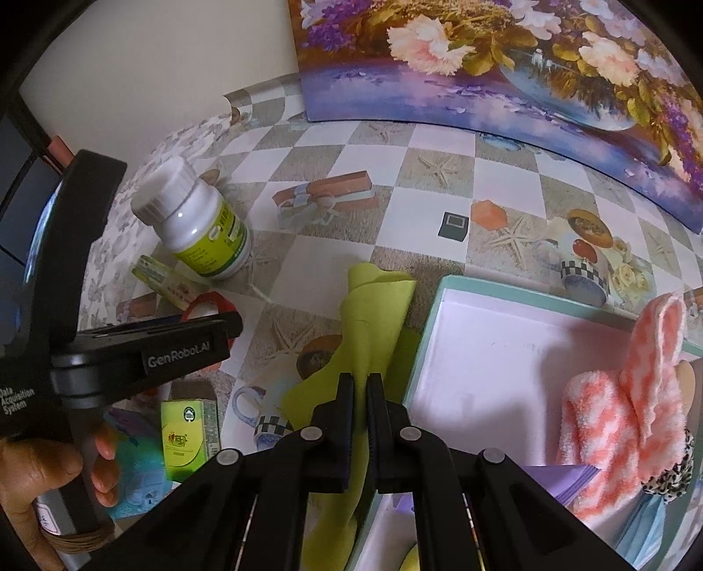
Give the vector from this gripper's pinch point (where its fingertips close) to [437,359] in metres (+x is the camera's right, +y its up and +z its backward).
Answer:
(0.046, 0.008, -0.021)

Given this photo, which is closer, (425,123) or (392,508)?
(392,508)

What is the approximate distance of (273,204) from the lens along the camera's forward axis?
230 mm

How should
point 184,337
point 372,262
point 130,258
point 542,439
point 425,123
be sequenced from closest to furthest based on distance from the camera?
1. point 184,337
2. point 542,439
3. point 372,262
4. point 425,123
5. point 130,258

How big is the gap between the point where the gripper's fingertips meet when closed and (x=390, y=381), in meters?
0.027

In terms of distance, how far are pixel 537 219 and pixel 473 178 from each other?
65mm

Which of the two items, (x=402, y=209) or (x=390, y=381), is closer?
(x=390, y=381)

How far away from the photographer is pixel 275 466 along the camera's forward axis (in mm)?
61

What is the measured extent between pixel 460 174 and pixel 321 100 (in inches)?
7.60

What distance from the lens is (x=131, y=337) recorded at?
0.074 m

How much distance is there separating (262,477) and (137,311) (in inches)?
10.65

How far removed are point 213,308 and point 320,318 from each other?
0.280ft

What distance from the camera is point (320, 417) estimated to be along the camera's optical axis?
0.088m

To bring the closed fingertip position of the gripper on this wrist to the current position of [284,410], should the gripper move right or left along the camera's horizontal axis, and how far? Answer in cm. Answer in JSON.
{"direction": "left", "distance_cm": 4.5}

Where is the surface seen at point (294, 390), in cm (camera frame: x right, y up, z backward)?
(-3.7, -4.8, -15.3)

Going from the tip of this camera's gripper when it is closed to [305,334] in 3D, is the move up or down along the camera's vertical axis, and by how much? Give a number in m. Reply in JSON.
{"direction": "up", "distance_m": 0.020}

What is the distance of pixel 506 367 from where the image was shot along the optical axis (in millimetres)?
140

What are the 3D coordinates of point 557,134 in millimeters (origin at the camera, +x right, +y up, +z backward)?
(211, 184, -178)

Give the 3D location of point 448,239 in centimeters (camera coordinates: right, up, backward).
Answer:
(6.6, 5.0, -18.1)

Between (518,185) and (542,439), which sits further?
(518,185)

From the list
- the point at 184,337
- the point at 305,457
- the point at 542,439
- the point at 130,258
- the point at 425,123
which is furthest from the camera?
the point at 130,258

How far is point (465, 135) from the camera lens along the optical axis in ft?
0.728

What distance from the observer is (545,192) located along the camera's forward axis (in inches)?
7.09

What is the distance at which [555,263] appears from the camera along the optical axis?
0.517ft

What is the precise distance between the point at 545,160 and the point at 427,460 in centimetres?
29.2

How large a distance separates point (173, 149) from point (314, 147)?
0.370 m

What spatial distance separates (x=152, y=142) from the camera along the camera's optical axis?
0.480m
